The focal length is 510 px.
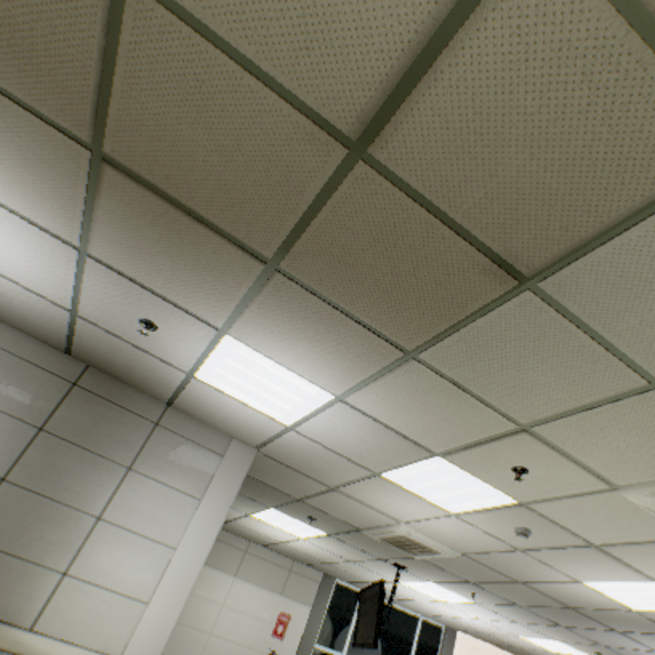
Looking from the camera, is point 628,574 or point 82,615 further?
point 628,574

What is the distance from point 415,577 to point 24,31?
8279mm

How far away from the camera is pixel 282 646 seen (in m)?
9.55

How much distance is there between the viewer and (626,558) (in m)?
4.56

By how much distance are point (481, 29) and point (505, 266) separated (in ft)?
3.41

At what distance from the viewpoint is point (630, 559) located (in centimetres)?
456

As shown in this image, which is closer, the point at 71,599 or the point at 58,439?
the point at 71,599

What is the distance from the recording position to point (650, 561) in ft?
14.5

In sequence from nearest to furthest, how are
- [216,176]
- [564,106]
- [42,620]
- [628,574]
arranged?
1. [564,106]
2. [216,176]
3. [42,620]
4. [628,574]

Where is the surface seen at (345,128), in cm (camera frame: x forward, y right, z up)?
(212, 8, 79)

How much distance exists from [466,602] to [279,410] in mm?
6327

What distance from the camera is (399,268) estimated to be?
8.60 ft

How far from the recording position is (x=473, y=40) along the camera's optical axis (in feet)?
5.50

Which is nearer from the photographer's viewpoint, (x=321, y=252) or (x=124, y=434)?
(x=321, y=252)

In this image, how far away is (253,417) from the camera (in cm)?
490

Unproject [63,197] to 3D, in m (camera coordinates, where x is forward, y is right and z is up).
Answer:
(3.22, -1.48, 0.73)

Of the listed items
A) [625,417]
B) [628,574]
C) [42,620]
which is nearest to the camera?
[625,417]

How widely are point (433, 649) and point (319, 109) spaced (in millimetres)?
12018

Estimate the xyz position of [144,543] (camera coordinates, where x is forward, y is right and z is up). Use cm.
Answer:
(486, -164, -200)

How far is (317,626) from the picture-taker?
9.92m

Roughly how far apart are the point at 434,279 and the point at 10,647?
14.2 feet

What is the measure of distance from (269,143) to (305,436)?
3.14m

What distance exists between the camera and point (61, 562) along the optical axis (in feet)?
15.0
